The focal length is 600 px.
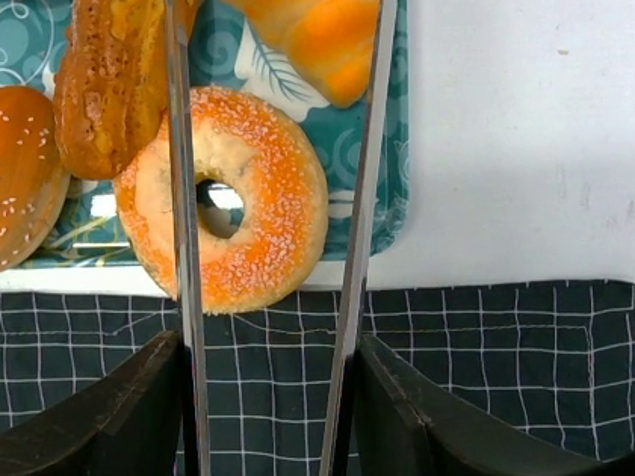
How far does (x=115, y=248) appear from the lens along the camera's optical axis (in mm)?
271

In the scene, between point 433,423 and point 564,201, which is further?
point 564,201

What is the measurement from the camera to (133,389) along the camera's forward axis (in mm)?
100

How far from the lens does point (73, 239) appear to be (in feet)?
0.890

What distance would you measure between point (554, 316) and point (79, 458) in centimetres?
24.1

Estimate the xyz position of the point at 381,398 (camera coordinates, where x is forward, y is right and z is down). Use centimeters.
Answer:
(10.6, 1.1, 2.8)

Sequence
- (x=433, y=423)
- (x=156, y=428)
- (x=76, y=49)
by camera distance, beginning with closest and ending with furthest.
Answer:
1. (x=433, y=423)
2. (x=156, y=428)
3. (x=76, y=49)

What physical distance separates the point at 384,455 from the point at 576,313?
7.68 inches

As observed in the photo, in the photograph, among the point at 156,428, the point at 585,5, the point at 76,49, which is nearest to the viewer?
the point at 156,428

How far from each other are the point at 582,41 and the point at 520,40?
0.026m

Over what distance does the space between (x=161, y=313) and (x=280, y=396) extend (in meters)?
0.067

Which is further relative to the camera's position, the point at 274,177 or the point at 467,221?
the point at 467,221

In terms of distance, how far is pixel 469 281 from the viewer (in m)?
0.272

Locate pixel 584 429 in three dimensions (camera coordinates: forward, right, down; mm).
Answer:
(270, 118, 85)

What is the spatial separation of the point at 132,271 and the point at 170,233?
5.7 centimetres

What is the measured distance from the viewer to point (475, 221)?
0.271 metres

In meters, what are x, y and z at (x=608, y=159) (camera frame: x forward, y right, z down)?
(0.270, 0.126, -0.034)

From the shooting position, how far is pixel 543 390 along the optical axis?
0.886 feet

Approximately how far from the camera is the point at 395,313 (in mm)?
268

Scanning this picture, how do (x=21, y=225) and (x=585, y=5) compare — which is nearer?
(x=21, y=225)

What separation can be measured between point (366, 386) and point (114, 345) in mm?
187

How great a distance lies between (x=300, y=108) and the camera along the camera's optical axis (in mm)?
268

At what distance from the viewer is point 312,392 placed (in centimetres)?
27.0
